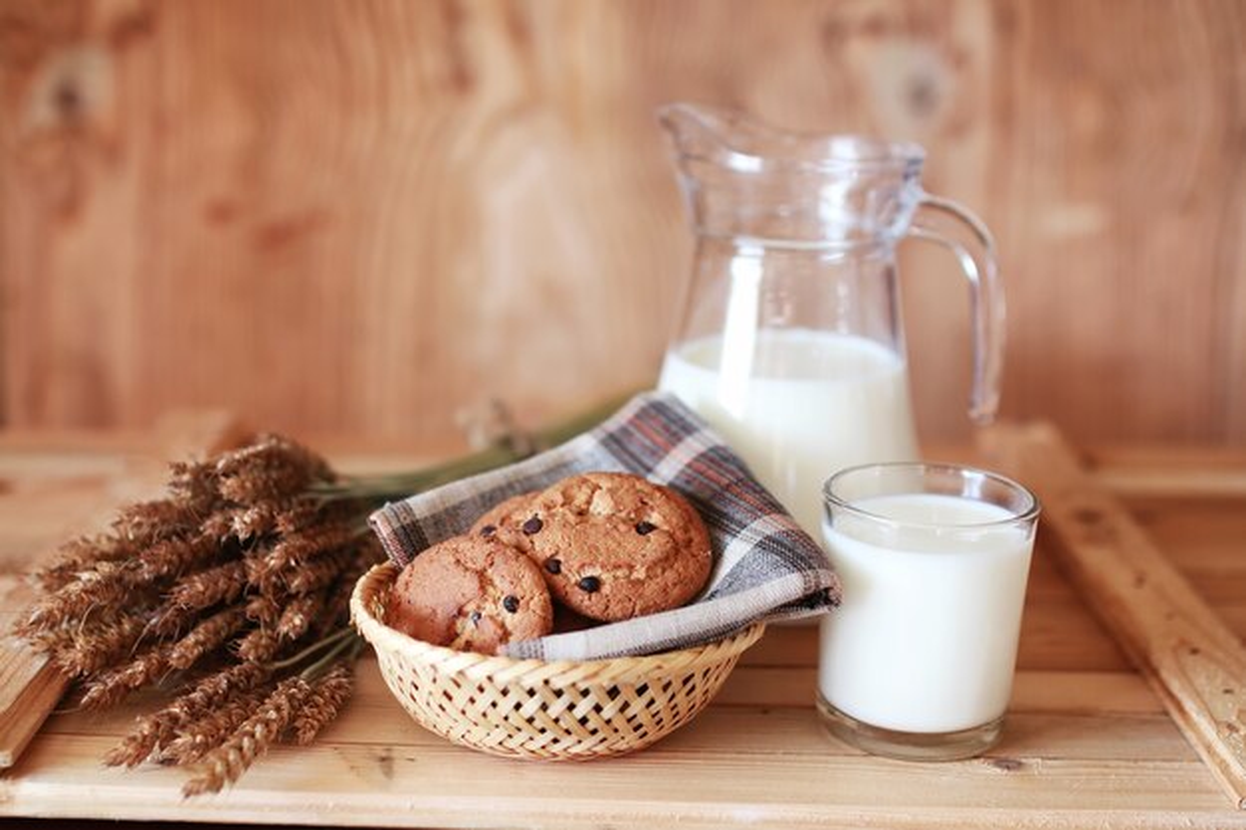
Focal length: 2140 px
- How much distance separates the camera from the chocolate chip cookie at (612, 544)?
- About 70.9 cm.
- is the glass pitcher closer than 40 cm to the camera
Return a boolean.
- False
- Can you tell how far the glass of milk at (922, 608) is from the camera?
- About 70.8 cm.
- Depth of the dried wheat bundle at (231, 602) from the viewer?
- About 77.0 cm.
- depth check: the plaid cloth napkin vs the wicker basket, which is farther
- The plaid cloth napkin.
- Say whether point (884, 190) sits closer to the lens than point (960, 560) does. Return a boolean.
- False
